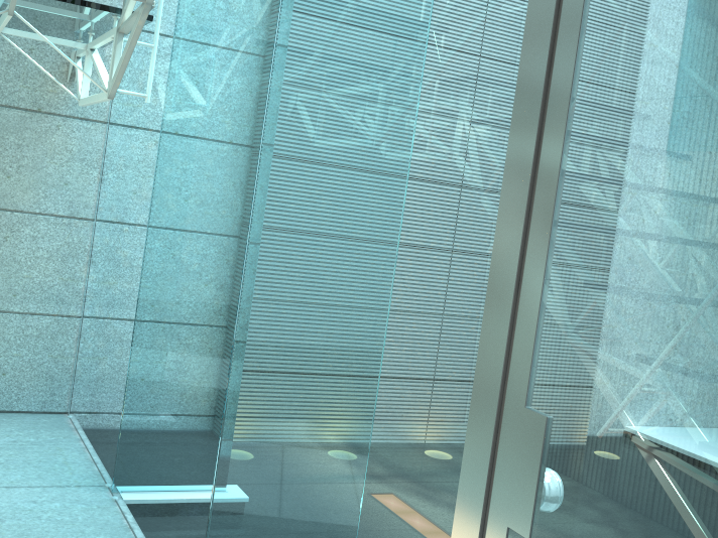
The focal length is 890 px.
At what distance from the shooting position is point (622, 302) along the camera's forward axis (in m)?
0.93

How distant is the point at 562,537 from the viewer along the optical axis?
99 centimetres

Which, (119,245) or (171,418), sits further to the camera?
(119,245)

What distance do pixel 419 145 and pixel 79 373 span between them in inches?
103

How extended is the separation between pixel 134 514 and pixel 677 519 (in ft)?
6.70

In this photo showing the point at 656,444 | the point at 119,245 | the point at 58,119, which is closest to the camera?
the point at 656,444

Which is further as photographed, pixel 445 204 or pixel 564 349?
pixel 445 204

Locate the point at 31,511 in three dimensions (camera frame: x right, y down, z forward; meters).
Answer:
(-0.96, 0.71, 2.64)

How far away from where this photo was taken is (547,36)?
107 centimetres

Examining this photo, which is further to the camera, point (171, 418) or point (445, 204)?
point (171, 418)

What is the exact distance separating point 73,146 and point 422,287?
2657 mm

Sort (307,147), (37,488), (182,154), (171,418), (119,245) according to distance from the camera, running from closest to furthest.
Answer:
(307,147) → (171,418) → (182,154) → (37,488) → (119,245)

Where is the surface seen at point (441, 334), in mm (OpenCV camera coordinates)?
(114, 91, 1245)

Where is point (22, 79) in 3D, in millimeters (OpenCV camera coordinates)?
(-1322, -747, 3471)

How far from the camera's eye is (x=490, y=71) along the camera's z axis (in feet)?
3.92

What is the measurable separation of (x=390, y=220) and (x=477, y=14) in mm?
346

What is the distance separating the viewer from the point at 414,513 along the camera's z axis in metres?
1.26

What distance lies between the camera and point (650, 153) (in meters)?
0.92

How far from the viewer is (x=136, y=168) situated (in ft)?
10.0

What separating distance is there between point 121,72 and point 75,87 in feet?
3.35

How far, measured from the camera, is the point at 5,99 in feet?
11.3

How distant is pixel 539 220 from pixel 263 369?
2.94 ft

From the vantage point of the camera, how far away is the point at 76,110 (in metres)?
3.57
